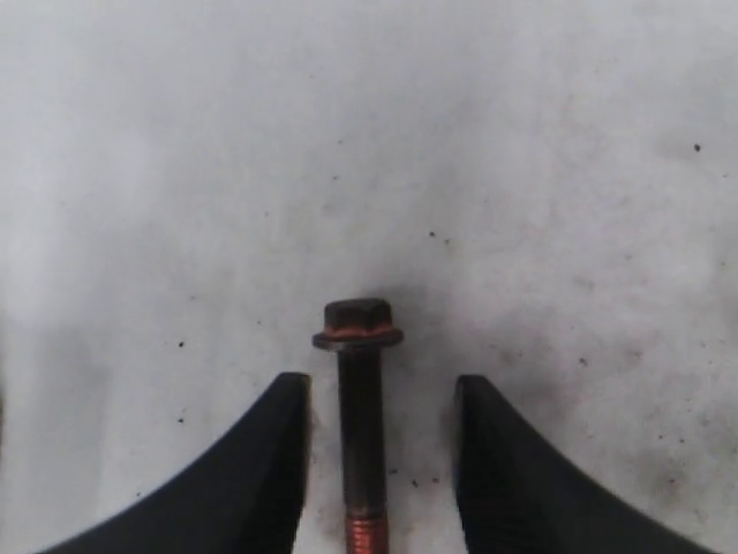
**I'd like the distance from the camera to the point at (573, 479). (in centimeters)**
about 7.7 centimeters

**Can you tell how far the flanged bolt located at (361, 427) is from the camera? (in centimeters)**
about 12.4 centimeters

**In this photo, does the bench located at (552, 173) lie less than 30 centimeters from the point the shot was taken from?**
yes

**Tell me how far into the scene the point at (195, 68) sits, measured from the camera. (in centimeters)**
about 14.6 centimeters

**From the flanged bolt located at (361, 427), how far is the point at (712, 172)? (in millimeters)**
about 96 millimeters

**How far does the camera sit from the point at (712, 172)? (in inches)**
about 5.1 inches

